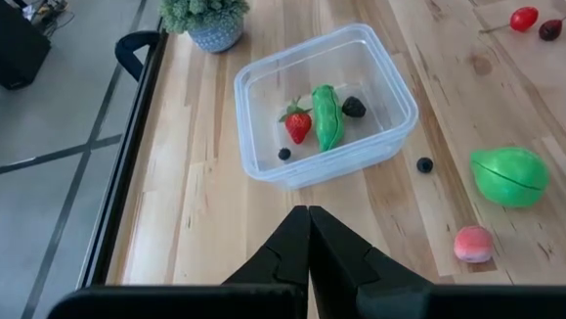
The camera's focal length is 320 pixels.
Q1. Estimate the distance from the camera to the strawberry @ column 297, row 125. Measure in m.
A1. 0.366 meters

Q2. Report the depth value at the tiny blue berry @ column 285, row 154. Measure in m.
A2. 0.368 meters

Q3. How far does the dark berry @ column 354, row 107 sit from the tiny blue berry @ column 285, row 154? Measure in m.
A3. 0.094 meters

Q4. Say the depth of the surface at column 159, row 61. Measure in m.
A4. 0.587 meters

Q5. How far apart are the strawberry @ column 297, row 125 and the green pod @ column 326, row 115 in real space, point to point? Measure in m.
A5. 0.035 meters

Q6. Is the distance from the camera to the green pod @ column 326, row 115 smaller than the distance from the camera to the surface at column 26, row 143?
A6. yes

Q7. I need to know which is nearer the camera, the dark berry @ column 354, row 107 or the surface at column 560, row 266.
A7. the surface at column 560, row 266

